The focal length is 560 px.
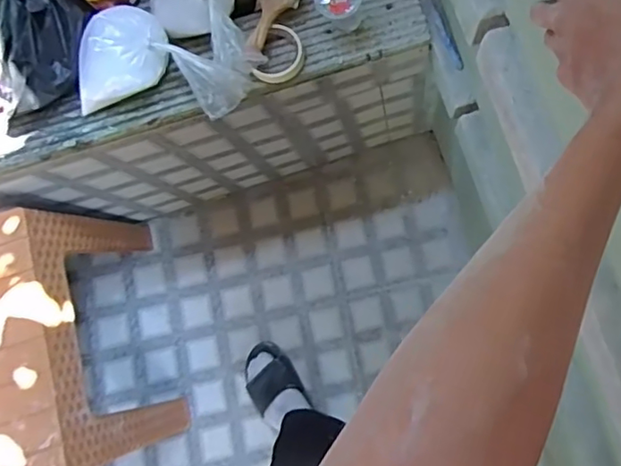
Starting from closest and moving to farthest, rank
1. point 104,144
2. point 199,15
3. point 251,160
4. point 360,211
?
point 199,15
point 104,144
point 251,160
point 360,211

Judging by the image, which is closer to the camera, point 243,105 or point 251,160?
point 243,105

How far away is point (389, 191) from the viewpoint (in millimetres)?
1442

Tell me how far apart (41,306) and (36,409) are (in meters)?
0.167

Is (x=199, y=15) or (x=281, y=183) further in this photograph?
(x=281, y=183)

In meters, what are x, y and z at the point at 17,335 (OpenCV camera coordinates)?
(-0.462, 0.156, 1.035)

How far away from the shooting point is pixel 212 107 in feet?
3.028

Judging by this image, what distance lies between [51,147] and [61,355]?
34.5 centimetres

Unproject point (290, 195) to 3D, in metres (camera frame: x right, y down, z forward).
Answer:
(-0.040, -0.106, 1.484)

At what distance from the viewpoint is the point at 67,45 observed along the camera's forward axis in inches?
36.44

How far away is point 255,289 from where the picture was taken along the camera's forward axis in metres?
1.463

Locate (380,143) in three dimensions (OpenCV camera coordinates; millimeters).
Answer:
(185, -235, 1416)

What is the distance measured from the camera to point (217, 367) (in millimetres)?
1454

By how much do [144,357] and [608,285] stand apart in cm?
118.2

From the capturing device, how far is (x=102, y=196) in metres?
1.231

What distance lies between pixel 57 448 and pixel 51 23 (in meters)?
0.652

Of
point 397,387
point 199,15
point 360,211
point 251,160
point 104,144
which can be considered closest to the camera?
point 397,387

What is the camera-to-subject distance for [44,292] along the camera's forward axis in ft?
3.499

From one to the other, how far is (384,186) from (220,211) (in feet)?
1.422

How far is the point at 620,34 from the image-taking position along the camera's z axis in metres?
0.278

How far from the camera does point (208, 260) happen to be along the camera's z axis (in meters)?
1.506

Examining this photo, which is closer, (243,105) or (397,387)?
(397,387)

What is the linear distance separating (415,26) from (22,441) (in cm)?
90.7
